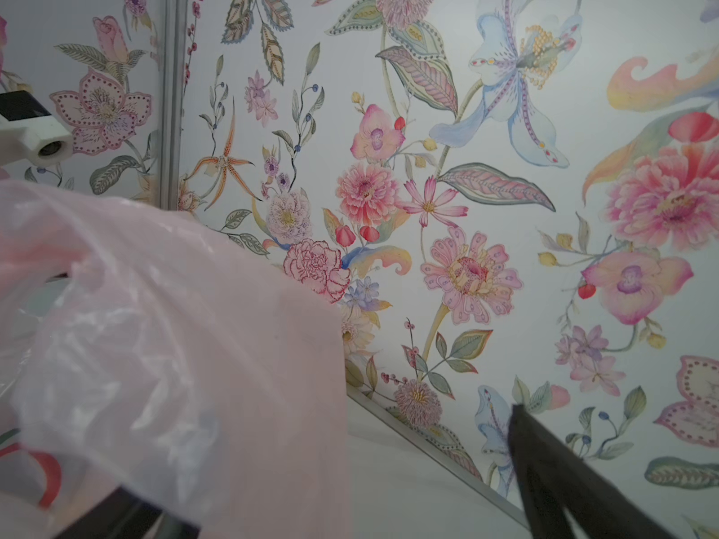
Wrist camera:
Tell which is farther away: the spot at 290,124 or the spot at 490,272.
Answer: spot at 290,124
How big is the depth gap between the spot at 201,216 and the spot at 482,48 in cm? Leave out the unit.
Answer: 34.3
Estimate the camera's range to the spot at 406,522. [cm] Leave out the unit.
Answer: 43.0
